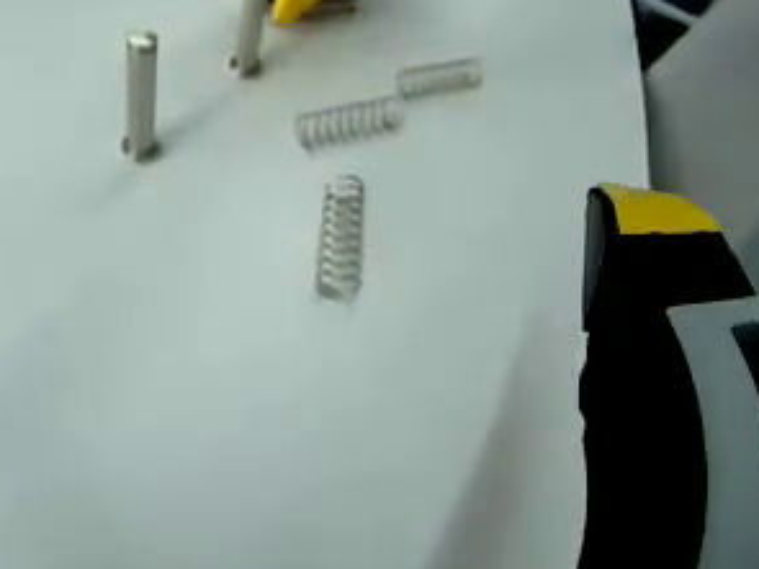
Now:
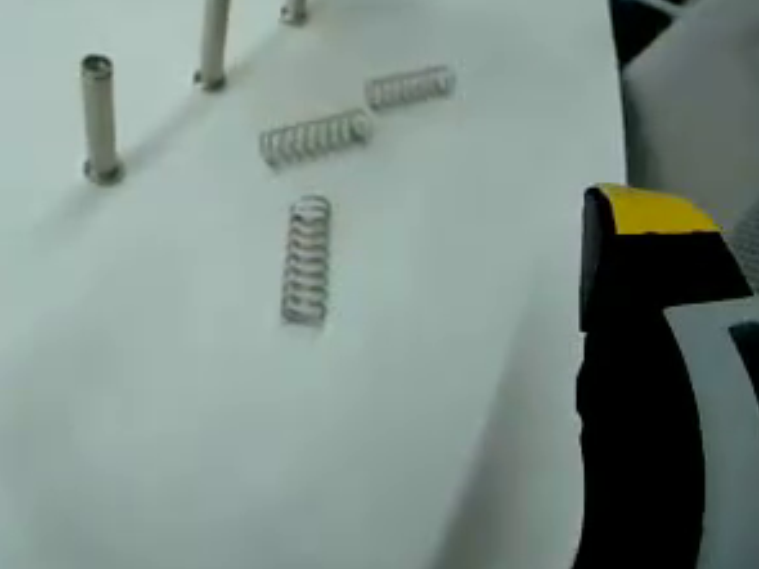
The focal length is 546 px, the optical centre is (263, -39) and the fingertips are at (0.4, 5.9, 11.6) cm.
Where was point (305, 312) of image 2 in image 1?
[338, 287]
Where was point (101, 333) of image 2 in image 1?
[130, 309]
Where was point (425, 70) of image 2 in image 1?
[456, 62]
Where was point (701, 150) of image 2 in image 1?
[720, 149]
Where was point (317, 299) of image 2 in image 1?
[351, 274]
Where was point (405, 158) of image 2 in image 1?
[434, 145]
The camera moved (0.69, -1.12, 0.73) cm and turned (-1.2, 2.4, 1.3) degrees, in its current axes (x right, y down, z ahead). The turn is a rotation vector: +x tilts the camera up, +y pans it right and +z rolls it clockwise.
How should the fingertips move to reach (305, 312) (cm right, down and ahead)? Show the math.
In image 1: (338, 287)
Lens distortion: too large to triangulate
Depth by eye ~ 16.4 cm
Right of the camera ~ 1.5 cm
Down from the camera ~ 12.4 cm
Offset = (right, down, depth) - fingertips = (1.5, 12.4, 16.4) - (0.4, 5.9, 11.6) = (1.1, 6.5, 4.8) cm
Between the fingers? no
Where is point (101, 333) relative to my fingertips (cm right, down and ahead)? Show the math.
In image 1: (130, 309)
Lens distortion: too large to triangulate
Depth by eye ~ 14.5 cm
Right of the camera ~ -5.4 cm
Down from the camera ~ 12.4 cm
Offset = (right, down, depth) - fingertips = (-5.4, 12.4, 14.5) - (0.4, 5.9, 11.6) = (-5.8, 6.5, 2.9) cm
Between the fingers? no
